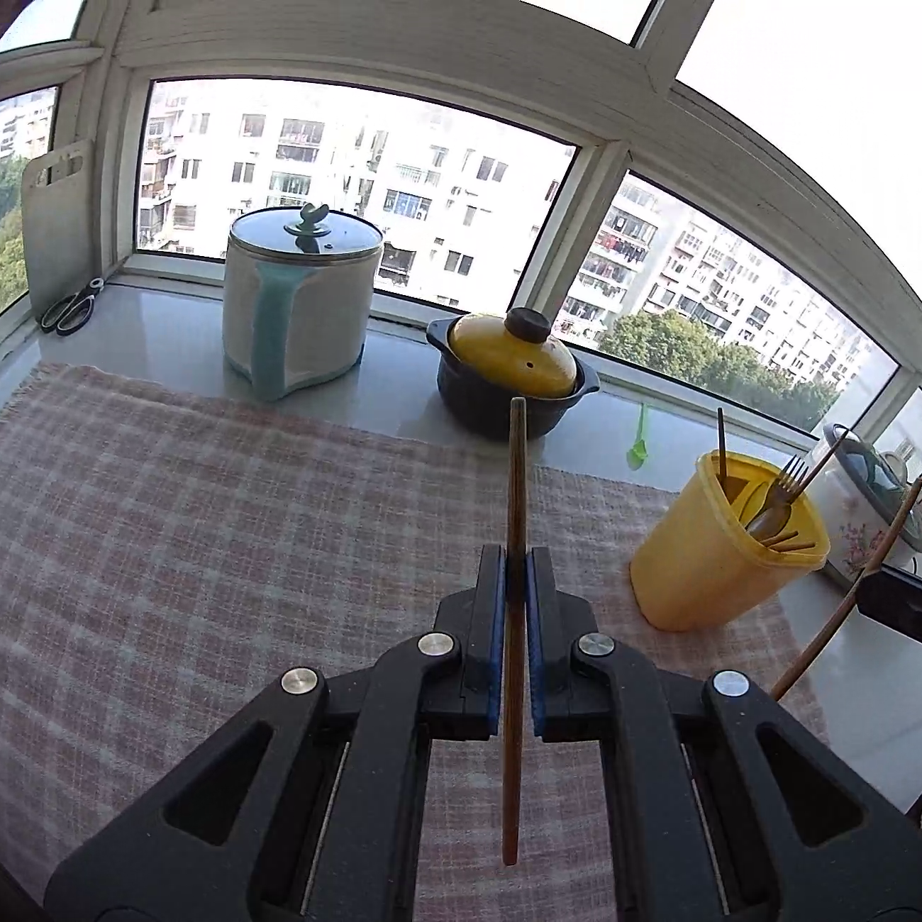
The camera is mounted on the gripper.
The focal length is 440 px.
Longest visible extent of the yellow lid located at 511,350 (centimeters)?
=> 14.0cm
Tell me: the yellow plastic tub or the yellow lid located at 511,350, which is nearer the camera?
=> The yellow plastic tub
